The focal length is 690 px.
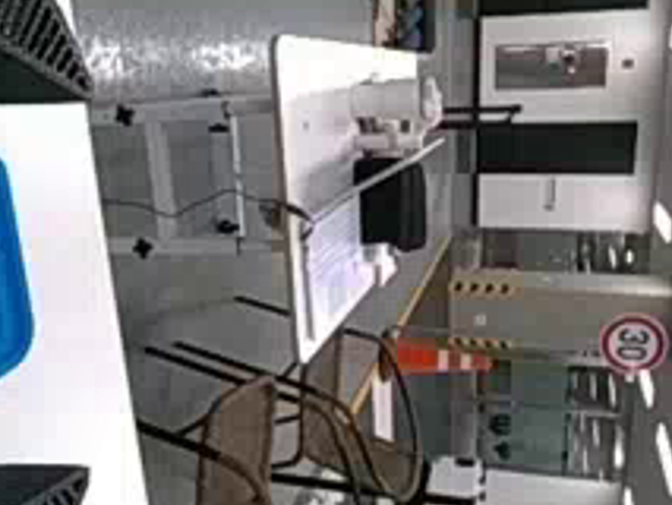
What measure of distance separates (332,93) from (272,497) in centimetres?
229.9

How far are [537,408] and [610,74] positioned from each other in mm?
5072

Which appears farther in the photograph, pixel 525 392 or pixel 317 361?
pixel 525 392

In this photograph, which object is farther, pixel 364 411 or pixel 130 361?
pixel 364 411

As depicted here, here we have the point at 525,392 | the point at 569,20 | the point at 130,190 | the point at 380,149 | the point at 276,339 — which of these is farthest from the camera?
the point at 525,392

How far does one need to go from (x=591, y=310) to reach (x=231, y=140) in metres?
6.572

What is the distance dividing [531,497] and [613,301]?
11.659ft

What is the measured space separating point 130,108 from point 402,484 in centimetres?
156.1

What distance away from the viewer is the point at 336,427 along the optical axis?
1.886m

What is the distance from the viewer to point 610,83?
9.620m

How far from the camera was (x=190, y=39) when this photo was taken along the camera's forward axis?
2.366 m

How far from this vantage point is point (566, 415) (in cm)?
1045.4

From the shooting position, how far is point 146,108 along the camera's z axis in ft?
4.446

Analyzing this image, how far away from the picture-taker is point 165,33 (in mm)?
2218

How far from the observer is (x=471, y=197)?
1070.1 cm

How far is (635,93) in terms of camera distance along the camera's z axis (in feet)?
31.324

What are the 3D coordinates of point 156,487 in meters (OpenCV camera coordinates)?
(-0.582, 0.763, 2.172)

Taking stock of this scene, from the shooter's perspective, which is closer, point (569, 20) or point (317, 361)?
point (317, 361)

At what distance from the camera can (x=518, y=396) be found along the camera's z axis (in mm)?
10684

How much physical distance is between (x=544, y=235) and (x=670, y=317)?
9.994 feet

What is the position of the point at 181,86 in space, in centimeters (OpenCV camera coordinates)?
(-51.7, -55.3, 230.9)

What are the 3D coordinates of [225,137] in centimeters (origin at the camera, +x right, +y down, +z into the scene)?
(-39.3, -40.8, 245.2)

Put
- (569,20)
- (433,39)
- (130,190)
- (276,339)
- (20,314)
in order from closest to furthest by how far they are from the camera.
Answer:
(20,314), (130,190), (276,339), (433,39), (569,20)
